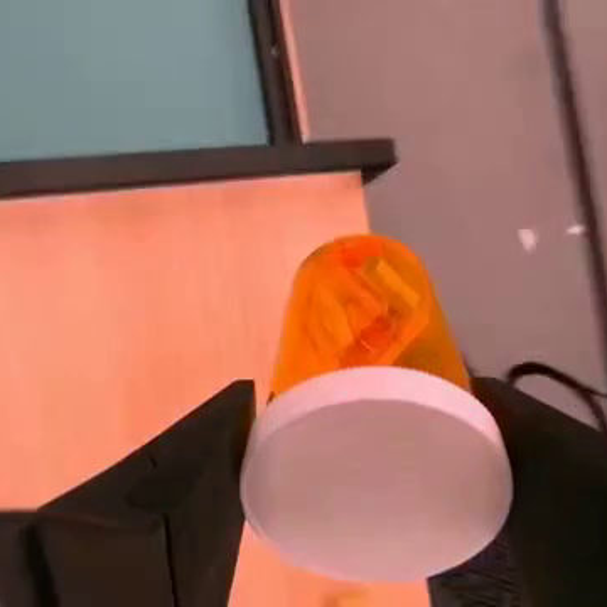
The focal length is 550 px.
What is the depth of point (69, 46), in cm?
35.9
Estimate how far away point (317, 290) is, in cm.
11.9
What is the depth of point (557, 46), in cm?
160.4
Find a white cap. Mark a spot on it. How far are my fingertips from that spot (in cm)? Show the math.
Where the fingertips would meet: pixel (362, 398), depth ≈ 10.9 cm
White cap: pixel (376, 483), depth ≈ 8.5 cm
Ahead = object depth - fingertip depth = 8.5 - 10.9 = -2.4 cm
Right of the fingertips ≈ 0.0 cm
Down from the fingertips ≈ 0.9 cm
Total distance = √(ahead² + right² + down²) = √((-2.4)² + 0.0² + 0.9²) = 2.6 cm
